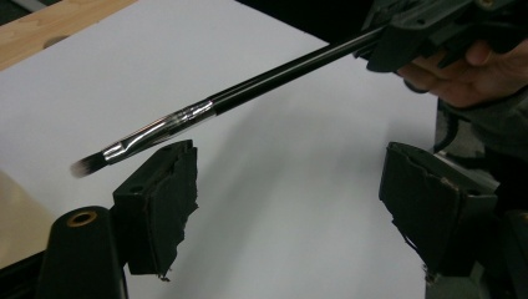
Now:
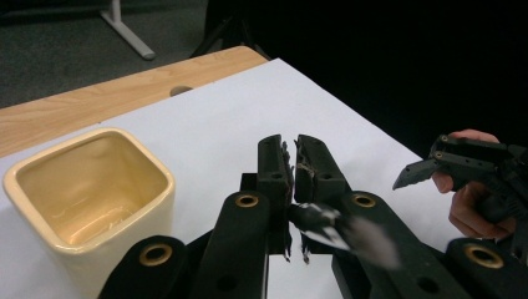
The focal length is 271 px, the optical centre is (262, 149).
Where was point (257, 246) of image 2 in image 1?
on the gripper
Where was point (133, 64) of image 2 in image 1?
hidden
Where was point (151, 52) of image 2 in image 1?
hidden
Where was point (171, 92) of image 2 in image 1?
[44, 46]
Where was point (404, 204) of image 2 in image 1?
[347, 111]
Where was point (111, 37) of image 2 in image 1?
out of view
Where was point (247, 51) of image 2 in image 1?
out of view
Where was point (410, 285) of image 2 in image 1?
on the gripper
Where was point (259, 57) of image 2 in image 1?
out of view
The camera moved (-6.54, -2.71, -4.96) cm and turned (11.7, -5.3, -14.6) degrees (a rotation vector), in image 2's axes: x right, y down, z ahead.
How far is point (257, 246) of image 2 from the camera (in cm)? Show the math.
Match in image 1: it moves with the camera, so can't triangulate
Depth ≈ 6.0 cm
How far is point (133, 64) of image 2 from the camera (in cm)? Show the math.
Match in image 1: hidden, so can't triangulate
Depth ≈ 139.4 cm
